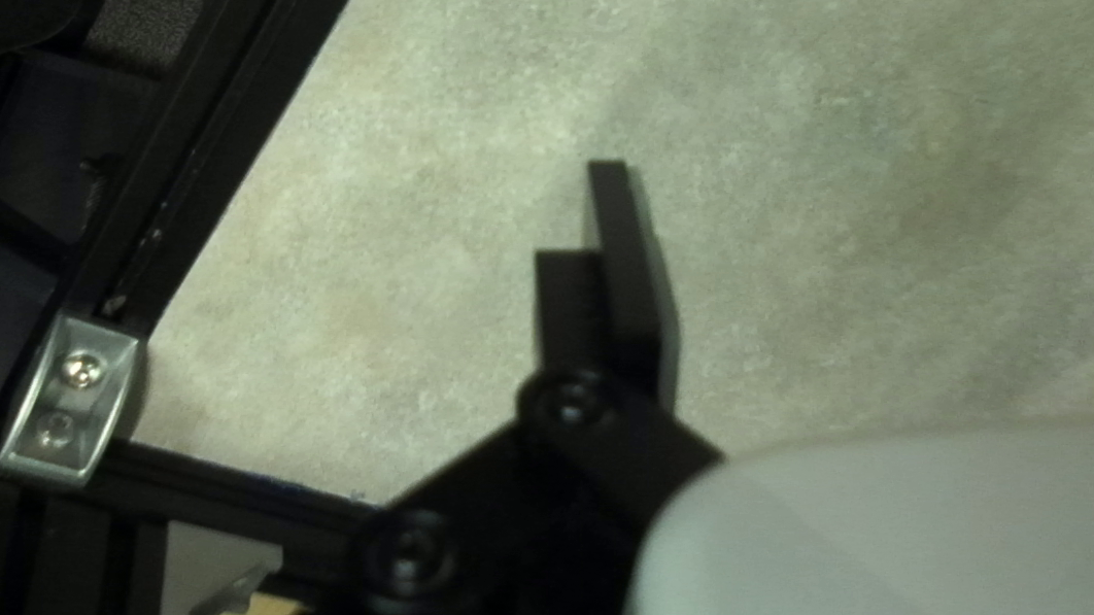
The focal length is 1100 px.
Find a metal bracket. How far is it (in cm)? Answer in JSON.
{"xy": [67, 406], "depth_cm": 23.9}
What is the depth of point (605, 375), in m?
0.109
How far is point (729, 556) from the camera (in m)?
0.073
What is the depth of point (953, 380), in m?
0.301
